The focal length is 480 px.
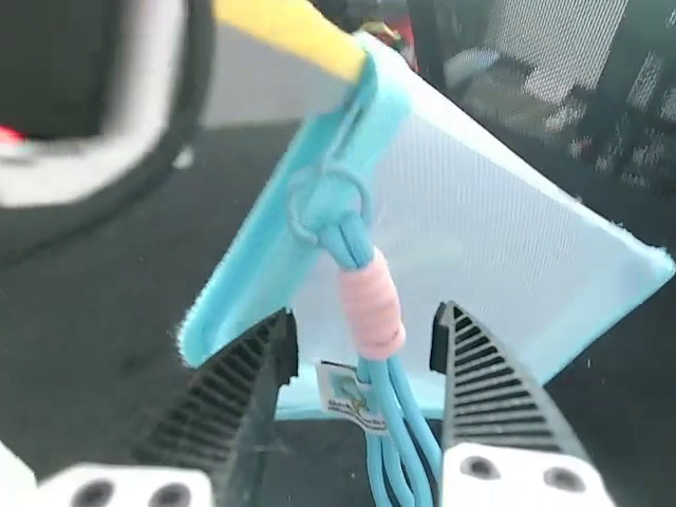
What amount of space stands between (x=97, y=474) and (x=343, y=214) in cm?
8.6

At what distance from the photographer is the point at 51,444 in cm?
25.8

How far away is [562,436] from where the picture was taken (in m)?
0.081

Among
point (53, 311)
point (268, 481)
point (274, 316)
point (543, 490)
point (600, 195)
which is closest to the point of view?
point (543, 490)

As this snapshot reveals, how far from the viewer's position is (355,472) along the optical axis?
0.812 feet

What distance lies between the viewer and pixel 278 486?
24.3cm

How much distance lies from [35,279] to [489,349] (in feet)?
1.099

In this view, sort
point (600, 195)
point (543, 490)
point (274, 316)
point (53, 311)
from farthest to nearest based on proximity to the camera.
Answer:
point (600, 195), point (53, 311), point (274, 316), point (543, 490)

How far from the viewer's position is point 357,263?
0.451 ft

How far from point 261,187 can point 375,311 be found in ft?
0.950

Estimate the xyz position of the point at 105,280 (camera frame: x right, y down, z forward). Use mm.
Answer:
(-159, 23, 336)

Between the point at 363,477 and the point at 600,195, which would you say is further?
the point at 600,195

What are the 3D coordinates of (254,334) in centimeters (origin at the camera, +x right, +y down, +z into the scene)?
(-1.9, 2.1, 11.7)

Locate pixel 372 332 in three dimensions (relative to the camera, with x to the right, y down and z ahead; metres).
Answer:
(0.011, 0.024, 0.132)

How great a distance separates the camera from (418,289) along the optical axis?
0.193 metres

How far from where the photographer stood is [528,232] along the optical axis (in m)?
0.203

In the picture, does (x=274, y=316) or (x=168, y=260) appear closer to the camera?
(x=274, y=316)

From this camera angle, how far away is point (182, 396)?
0.307 feet

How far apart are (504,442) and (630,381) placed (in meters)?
0.253

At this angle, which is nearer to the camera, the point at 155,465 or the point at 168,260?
the point at 155,465

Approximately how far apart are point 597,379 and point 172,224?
30.9 centimetres

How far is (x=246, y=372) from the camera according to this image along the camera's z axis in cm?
10.3

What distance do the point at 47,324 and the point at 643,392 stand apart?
1.206 ft
